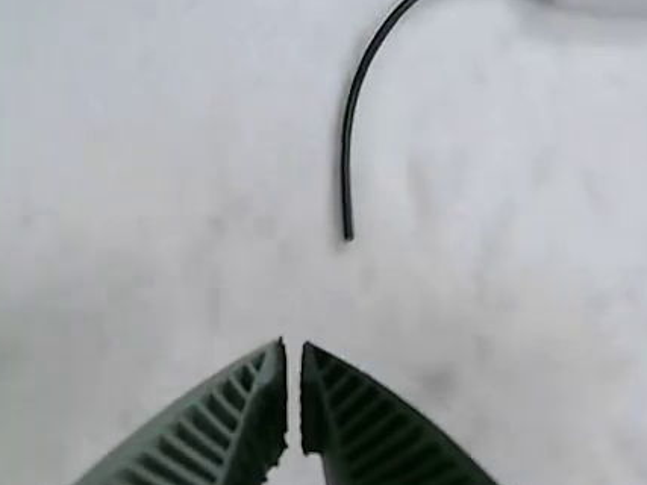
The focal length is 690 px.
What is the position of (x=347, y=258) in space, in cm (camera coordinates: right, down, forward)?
(0.7, 0.4, 19.2)

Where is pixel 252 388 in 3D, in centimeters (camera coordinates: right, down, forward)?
(-1.1, 2.3, 11.1)

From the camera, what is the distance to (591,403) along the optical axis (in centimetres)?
18.7

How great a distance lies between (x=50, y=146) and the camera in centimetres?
19.6

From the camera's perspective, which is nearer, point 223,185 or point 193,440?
point 193,440

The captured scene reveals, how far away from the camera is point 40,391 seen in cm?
18.8

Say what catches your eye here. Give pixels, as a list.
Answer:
- curved black cable stub [347, 156]

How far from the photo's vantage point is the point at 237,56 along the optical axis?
0.197 m

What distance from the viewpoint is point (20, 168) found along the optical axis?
7.71 inches

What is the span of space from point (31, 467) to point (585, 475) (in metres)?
0.148

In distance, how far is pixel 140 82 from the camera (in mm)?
196

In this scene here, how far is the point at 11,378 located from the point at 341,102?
119mm

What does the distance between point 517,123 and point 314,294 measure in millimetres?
74

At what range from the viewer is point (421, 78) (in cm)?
19.6

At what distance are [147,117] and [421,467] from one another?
0.452ft

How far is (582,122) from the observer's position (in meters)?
0.195

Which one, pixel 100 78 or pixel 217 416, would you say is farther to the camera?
pixel 100 78
